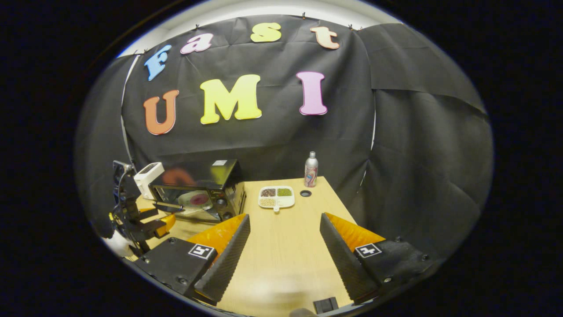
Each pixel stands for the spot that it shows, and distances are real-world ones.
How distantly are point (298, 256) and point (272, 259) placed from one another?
0.261 ft

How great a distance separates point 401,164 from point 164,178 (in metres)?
1.14

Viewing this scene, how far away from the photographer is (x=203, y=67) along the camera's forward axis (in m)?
0.55

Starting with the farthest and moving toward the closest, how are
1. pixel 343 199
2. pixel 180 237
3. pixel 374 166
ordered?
1. pixel 343 199
2. pixel 374 166
3. pixel 180 237

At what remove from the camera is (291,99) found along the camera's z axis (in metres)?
0.68

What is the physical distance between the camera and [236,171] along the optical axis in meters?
0.55

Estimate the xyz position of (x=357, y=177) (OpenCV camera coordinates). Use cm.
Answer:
(52.4, 12.9, 89.1)

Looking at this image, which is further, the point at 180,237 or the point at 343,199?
the point at 343,199

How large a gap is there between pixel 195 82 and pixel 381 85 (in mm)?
1104

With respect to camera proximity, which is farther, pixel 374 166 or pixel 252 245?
pixel 374 166

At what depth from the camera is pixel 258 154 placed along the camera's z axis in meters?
0.76

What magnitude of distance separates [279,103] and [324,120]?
10.65 inches

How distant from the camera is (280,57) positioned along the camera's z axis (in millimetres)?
588

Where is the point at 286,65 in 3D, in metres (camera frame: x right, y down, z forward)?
(0.018, -0.597, 0.605)

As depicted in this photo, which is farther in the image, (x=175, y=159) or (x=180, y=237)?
(x=175, y=159)

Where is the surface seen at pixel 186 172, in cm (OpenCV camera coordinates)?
(-39.2, 5.0, 47.6)

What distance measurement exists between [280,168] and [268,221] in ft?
1.25

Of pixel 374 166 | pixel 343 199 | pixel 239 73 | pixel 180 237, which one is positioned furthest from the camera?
pixel 343 199

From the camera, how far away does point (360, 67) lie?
61.3cm

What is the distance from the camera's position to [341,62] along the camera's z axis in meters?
0.60

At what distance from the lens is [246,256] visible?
0.32 m

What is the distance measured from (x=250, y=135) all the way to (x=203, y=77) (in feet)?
1.66

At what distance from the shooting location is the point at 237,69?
589 mm
